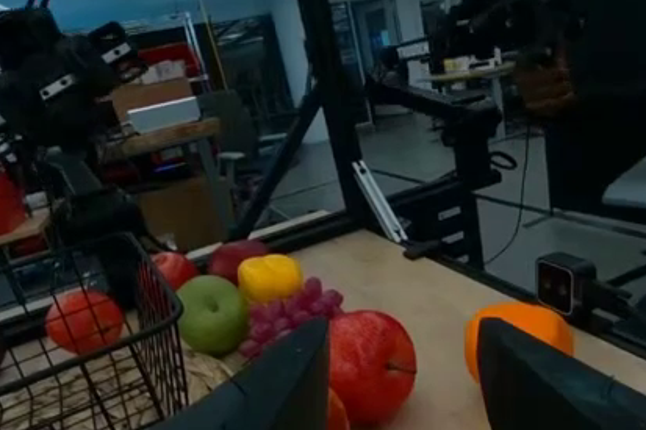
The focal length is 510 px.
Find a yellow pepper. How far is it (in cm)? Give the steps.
Pixel: (271, 277)
Edges: (240, 283), (300, 272)
Size in the image = sqrt((300 - 240)^2 + (283 - 272)^2) = 61 px
Physical size: about 6.6 cm
Distance = focal length * physical size / size in the image = 510 * 6.6 / 61 = 55.2 cm
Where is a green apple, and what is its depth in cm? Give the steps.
Pixel: (215, 315)
Edges: (212, 275), (212, 355)
Size in the image = 355 - 275 = 80 px
Physical size: about 8.2 cm
Distance = focal length * physical size / size in the image = 510 * 8.2 / 80 = 52.3 cm
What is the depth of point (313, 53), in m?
0.741
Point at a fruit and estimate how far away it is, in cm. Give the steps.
Pixel: (371, 366)
Edges: (371, 311), (375, 422)
Size in the image = sqrt((375 - 371)^2 + (422 - 311)^2) = 111 px
Physical size: about 8.0 cm
Distance = focal length * physical size / size in the image = 510 * 8.0 / 111 = 36.8 cm
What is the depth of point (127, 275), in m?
0.674
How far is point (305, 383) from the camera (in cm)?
7.8
